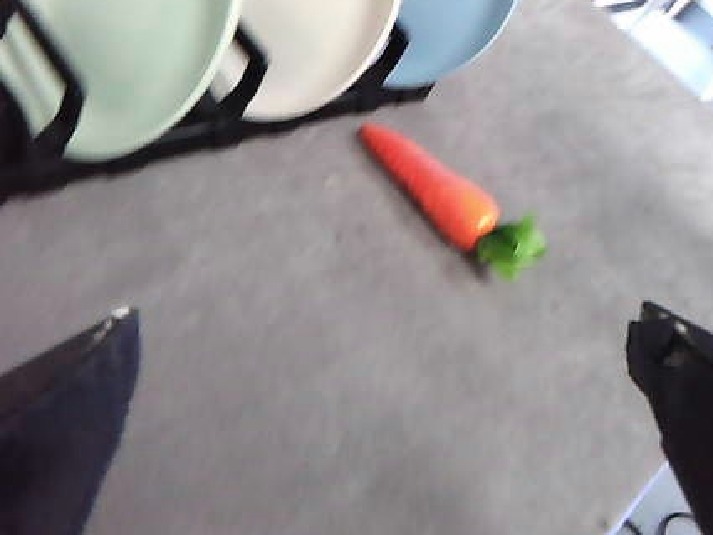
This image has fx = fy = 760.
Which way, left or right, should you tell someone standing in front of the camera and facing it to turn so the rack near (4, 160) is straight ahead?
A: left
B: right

B: right

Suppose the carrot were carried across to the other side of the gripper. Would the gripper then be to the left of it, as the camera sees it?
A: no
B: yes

A: no

